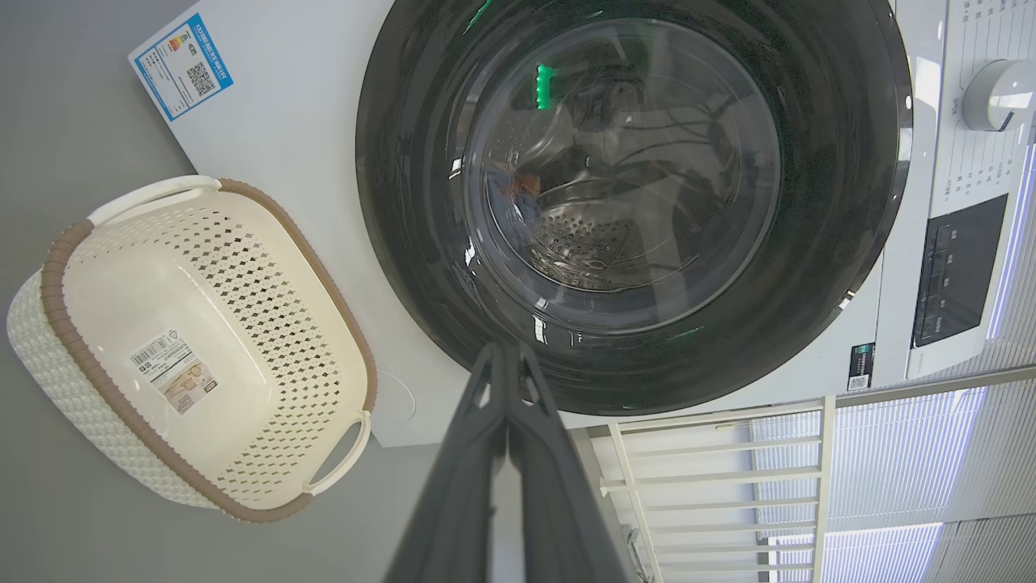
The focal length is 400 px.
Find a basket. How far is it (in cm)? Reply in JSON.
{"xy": [188, 342], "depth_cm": 40.5}
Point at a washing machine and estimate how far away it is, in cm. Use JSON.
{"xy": [677, 189], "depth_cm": 37.0}
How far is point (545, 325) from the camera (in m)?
0.43
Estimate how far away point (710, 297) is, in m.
0.39
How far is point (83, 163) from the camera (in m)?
0.35
